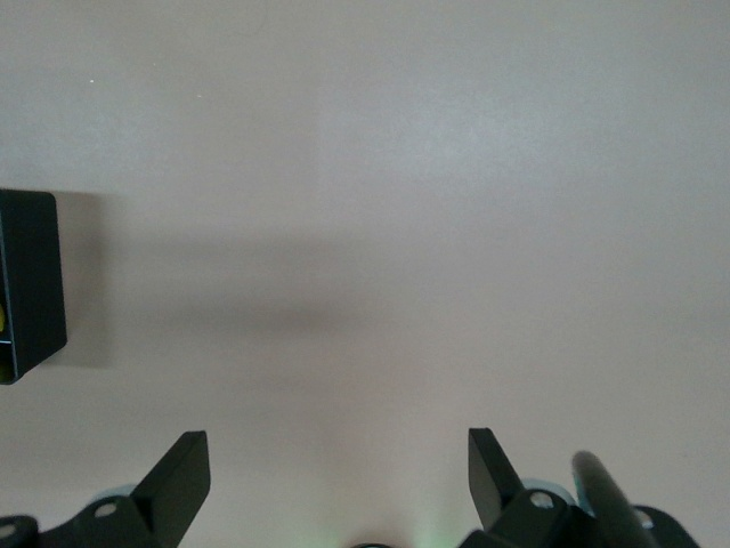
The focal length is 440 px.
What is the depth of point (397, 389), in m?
0.633
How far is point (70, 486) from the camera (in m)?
0.686
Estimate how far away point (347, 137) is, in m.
0.563
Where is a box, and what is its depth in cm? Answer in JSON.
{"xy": [29, 274], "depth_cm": 54.1}
